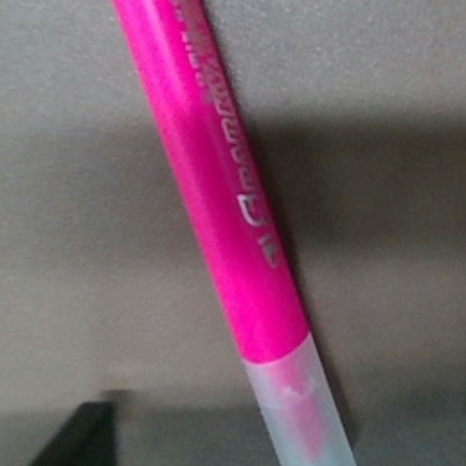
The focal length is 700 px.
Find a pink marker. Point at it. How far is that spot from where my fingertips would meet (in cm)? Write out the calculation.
Where the fingertips would meet: at (294, 427), depth: about 16.4 cm
Pink marker: at (216, 211), depth: about 13.0 cm
Forward = object depth - fingertip depth = 13.0 - 16.4 = -3.4 cm
Right of the fingertips: about -1.2 cm
Down from the fingertips: about -5.3 cm
Total distance = sqrt(forward^2 + right^2 + down^2) = sqrt((-3.4)^2 + (-1.2)^2 + (-5.3)^2) = 6.4 cm
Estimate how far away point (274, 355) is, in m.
0.137
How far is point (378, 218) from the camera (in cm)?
14.1
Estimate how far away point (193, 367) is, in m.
0.147
